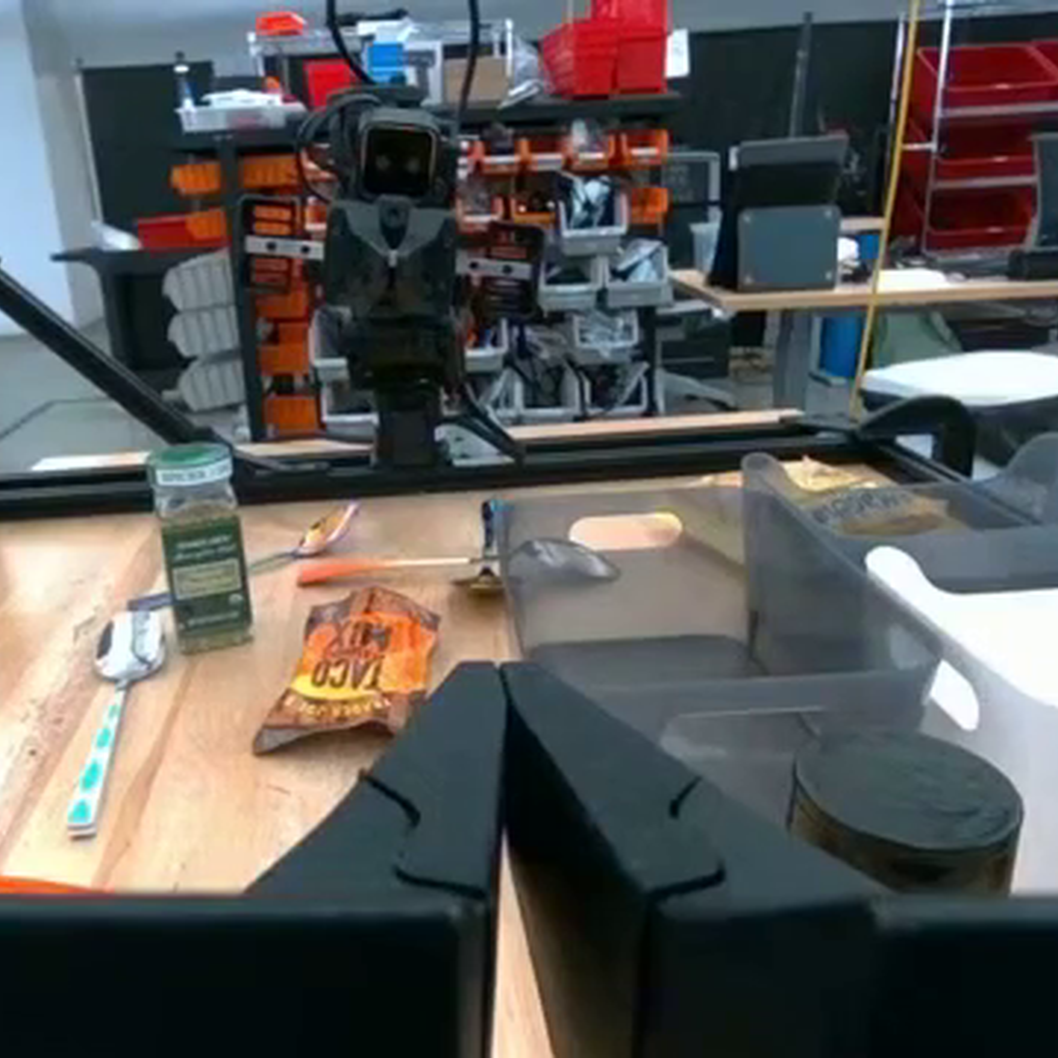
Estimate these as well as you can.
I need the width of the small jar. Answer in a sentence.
The physical width of the small jar comes out to 4.4 cm.
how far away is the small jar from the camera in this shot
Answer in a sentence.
The distance between the camera and the small jar comes out to 50.6 cm.
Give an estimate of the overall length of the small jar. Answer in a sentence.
The overall length of the small jar works out to 11.4 cm.
